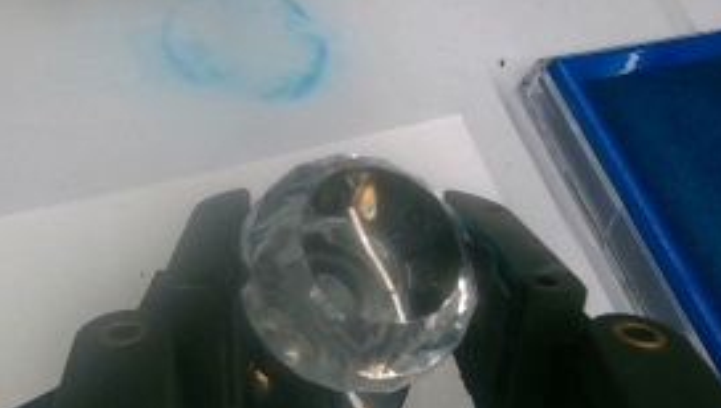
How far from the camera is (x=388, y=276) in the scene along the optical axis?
84 mm

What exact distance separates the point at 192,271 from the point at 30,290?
6.8cm

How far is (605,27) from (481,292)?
6.48 inches

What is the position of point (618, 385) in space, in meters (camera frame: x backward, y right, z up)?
(-0.065, 0.028, -0.020)

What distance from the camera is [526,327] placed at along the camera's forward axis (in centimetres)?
7.8

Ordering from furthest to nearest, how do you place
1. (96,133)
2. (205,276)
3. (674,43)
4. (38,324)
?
(674,43) > (96,133) > (38,324) > (205,276)

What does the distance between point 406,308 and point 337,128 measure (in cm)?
9.1

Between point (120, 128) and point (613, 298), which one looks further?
point (613, 298)

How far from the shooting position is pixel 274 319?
0.265 feet

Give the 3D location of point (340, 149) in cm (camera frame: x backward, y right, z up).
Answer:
(-16.2, -0.6, 1.5)

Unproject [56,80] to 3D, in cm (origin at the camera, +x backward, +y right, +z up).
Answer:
(-14.6, -8.0, 3.3)

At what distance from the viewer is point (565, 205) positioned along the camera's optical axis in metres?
0.176

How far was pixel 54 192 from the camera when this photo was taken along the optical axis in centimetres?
13.3

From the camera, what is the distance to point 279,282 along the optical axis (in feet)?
0.269

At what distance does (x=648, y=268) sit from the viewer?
0.528ft

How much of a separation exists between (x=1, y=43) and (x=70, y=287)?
0.072 meters

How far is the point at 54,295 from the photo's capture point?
0.122 metres

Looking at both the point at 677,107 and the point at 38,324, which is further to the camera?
the point at 677,107

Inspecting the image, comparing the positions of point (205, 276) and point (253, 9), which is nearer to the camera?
point (205, 276)

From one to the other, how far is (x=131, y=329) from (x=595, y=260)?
139 mm

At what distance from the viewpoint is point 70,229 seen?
0.426 feet

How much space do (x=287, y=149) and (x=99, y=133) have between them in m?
0.049

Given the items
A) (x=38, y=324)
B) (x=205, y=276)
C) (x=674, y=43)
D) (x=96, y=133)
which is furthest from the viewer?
(x=674, y=43)
